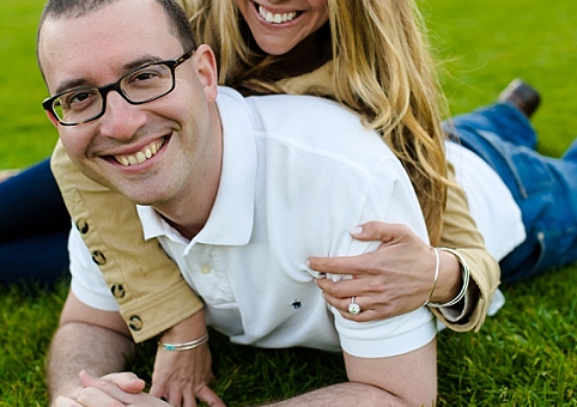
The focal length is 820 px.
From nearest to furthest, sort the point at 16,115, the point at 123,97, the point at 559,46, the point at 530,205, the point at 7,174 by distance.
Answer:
the point at 123,97 → the point at 530,205 → the point at 7,174 → the point at 16,115 → the point at 559,46

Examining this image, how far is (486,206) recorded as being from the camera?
3171 mm

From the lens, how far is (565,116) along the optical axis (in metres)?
6.07

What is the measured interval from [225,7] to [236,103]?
635 millimetres

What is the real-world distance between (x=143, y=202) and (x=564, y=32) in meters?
9.16

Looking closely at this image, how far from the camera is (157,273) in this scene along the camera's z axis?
2.74 meters

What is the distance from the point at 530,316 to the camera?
126 inches

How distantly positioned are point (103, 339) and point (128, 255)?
393mm

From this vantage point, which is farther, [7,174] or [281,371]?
[7,174]

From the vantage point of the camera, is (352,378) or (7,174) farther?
(7,174)

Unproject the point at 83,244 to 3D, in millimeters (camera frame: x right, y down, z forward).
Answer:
(-718, 144, 2903)

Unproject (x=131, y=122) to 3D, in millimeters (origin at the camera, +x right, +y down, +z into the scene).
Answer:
(-420, -216, 2203)

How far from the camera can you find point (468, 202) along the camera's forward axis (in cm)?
305

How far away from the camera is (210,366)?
2.87 m

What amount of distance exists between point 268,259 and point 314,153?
14.4 inches

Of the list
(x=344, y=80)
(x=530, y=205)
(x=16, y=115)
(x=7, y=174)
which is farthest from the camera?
(x=16, y=115)

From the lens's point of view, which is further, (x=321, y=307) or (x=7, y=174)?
(x=7, y=174)

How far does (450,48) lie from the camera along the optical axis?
983cm

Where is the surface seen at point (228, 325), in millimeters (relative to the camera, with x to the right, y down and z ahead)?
(-213, 429, 2930)

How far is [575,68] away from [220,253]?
20.7 feet

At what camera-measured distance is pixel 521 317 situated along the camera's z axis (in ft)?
10.5

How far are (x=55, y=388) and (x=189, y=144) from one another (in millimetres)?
980

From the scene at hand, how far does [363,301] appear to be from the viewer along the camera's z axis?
2.28 metres
